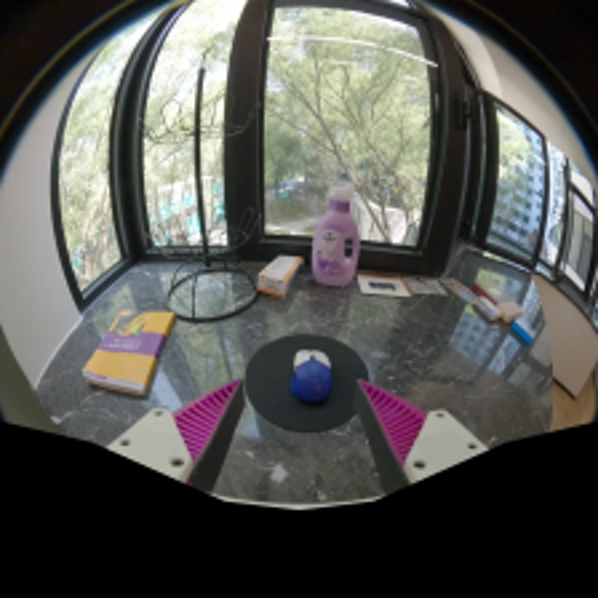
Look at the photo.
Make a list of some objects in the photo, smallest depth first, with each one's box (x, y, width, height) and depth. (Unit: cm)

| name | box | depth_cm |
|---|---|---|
| blue computer mouse | [291, 350, 40, 53] | 33.2 |
| yellow purple book | [83, 312, 93, 83] | 35.6 |
| black round mouse pad | [246, 334, 122, 98] | 39.4 |
| purple detergent bottle | [312, 184, 48, 102] | 57.2 |
| orange white box | [256, 256, 48, 43] | 57.9 |
| white card | [358, 275, 53, 21] | 67.3 |
| black wire stand | [150, 56, 112, 267] | 75.7 |

